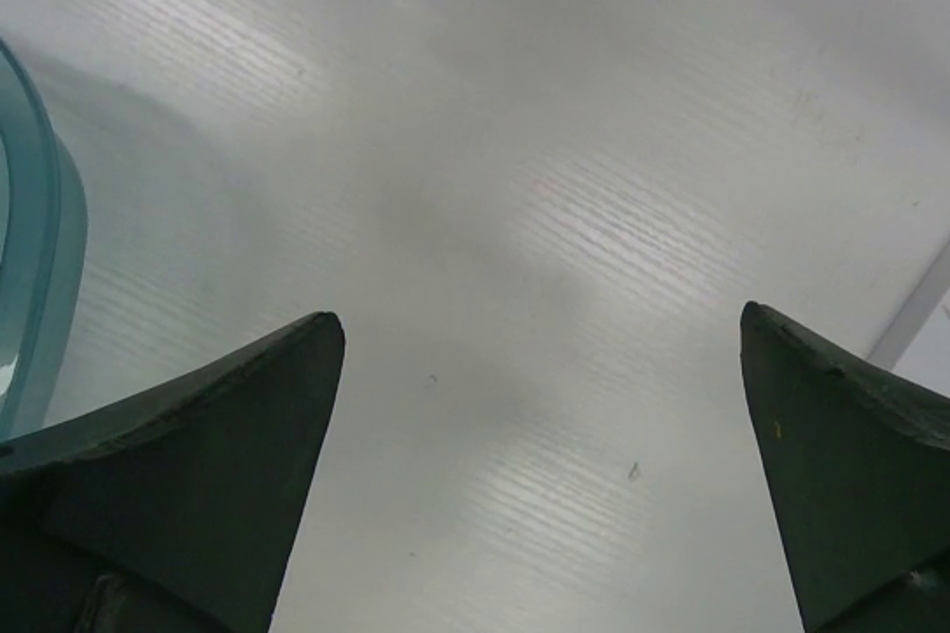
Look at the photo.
1. the basin at (x=27, y=247) less than 10 cm from the end effector fingertips
no
